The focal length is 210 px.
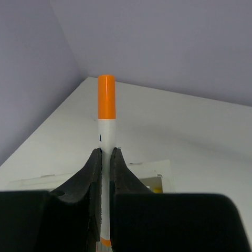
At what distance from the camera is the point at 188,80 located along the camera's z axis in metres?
0.441

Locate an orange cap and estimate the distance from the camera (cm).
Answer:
(107, 113), 14.4 cm

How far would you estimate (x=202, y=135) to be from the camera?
0.376 meters

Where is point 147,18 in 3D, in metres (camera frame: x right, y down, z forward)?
(0.039, -0.198, 0.387)

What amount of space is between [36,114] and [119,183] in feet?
1.597

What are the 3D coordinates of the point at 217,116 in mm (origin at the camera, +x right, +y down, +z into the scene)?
(171, -18, 398)

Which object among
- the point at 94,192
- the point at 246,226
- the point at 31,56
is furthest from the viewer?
the point at 31,56

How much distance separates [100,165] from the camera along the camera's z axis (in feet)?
0.409

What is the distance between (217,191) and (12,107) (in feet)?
1.446

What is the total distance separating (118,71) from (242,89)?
0.281 metres

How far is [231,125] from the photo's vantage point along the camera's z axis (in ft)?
1.230

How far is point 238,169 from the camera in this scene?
0.316 m

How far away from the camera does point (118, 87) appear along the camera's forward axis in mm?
543

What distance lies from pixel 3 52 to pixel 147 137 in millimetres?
345

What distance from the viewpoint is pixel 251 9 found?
30.1 centimetres

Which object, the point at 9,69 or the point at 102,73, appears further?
the point at 102,73

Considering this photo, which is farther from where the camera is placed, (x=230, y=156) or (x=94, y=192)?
(x=230, y=156)

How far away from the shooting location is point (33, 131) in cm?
51.4
